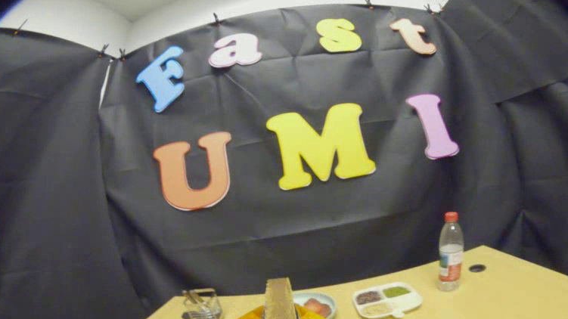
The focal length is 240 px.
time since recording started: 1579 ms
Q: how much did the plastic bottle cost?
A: i can't tell what the bottle cost from a photo.
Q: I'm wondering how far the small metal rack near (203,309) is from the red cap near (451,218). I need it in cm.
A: ~66.5 cm
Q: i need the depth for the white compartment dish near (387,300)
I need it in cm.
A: ~45.9 cm
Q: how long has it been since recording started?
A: it's been 1579 ms since recording started.
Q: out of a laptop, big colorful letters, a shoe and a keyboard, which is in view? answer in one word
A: letters
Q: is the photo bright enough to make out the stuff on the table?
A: yes, it's lit well enough to see the things on the table, though it's a bit soft.
